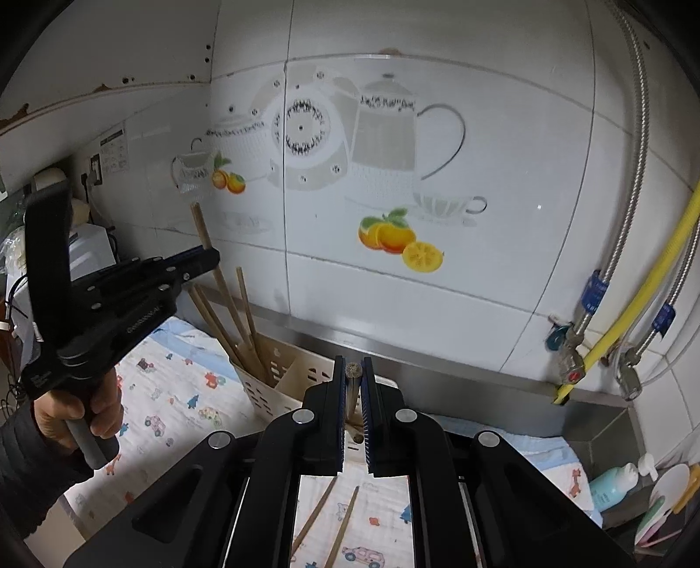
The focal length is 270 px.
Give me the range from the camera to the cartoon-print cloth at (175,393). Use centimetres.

Depth: 38.4 centimetres.

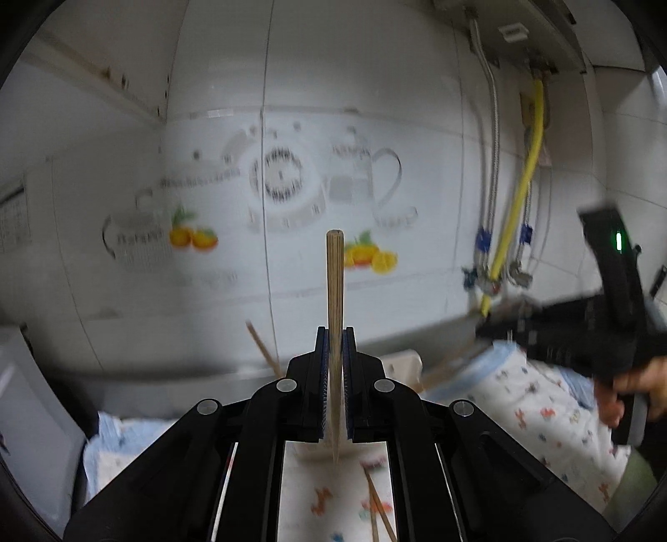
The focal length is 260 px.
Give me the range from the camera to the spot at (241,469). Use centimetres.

Depth: 4.4 centimetres.

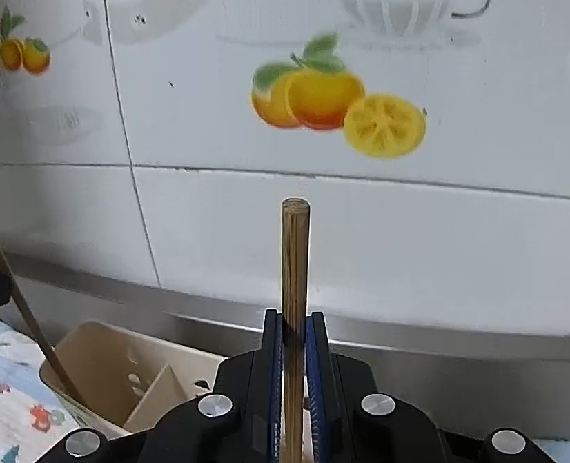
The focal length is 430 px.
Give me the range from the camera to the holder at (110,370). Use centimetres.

Depth: 27.0 centimetres.

